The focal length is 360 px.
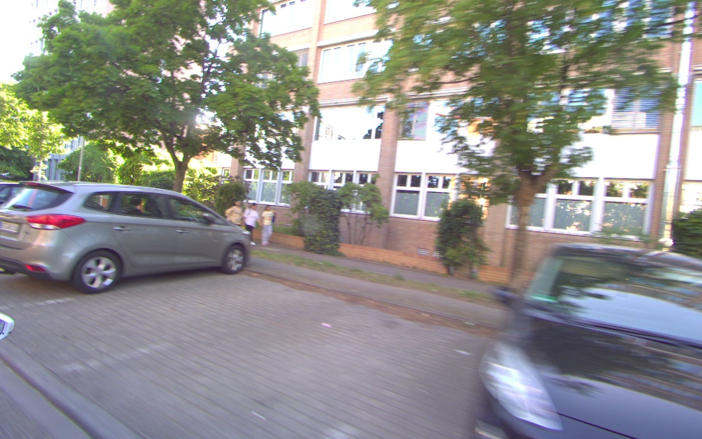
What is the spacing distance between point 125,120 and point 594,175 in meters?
16.7

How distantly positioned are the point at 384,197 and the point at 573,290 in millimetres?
14520

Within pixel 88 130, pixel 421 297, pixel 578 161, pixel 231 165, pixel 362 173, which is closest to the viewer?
pixel 421 297

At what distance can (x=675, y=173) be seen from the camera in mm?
12019

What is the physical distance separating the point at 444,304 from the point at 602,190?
11.0 meters

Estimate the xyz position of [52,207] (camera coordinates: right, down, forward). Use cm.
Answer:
(-406, -29, 488)

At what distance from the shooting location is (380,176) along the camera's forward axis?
59.2 ft

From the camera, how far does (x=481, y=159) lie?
7.04 meters

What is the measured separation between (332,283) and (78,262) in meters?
4.23

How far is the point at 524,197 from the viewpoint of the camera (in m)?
7.30

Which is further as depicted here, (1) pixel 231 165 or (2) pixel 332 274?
(1) pixel 231 165

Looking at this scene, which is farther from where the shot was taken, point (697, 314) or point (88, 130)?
point (88, 130)

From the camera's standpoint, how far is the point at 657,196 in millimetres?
12500

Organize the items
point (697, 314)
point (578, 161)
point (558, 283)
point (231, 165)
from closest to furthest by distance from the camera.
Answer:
point (697, 314) → point (558, 283) → point (578, 161) → point (231, 165)

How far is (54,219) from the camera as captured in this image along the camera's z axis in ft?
16.0

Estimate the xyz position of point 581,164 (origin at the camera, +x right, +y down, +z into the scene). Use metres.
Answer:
(5.07, -1.38, 8.00)

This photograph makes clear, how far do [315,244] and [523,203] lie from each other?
7951mm

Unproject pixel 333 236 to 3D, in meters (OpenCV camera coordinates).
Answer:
(-0.70, 0.28, 13.73)

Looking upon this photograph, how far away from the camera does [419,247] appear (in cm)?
1727

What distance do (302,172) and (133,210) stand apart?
1425 cm

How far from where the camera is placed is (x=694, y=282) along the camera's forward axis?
261 cm

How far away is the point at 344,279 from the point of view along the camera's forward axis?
27.3 ft
